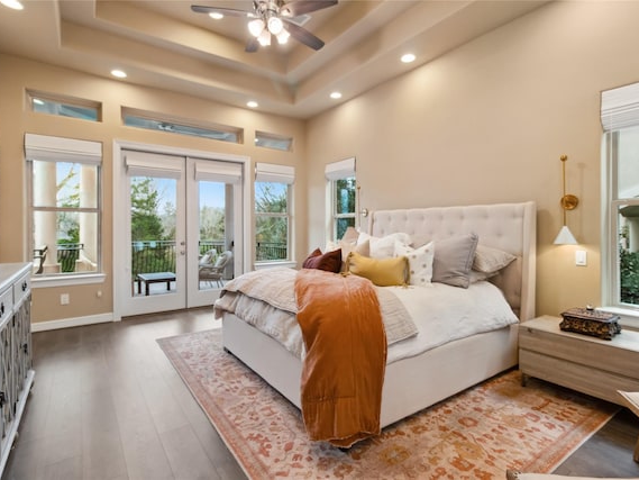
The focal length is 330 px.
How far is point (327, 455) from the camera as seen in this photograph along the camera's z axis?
1760mm

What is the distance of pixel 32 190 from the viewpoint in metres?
4.04

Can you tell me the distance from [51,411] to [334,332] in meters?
2.03

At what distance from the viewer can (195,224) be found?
17.0ft

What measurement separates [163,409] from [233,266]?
3.39 meters

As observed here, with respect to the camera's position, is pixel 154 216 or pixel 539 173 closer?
pixel 539 173

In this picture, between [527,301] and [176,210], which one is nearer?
[527,301]

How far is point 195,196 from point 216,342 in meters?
2.53

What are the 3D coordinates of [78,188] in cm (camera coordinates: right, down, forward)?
(-314, -67, 433)

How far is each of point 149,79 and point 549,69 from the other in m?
4.56

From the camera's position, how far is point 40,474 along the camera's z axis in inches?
65.1

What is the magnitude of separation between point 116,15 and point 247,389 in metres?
4.17

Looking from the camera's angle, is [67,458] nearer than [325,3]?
Yes

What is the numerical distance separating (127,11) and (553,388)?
5555 mm

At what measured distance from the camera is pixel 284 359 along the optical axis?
2240 millimetres

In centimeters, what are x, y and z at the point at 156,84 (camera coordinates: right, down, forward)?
(-224, -214, 458)

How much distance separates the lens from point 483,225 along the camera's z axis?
10.6 ft

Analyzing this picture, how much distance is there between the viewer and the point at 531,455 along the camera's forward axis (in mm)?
1751

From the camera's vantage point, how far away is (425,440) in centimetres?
189

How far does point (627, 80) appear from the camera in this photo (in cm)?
243

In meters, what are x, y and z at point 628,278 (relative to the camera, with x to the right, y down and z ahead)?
(2.44, 0.30, 2.57)

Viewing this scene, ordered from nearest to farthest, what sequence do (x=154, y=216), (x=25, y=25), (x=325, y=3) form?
(x=325, y=3)
(x=25, y=25)
(x=154, y=216)

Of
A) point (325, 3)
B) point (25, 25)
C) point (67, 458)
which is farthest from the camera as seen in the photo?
point (25, 25)
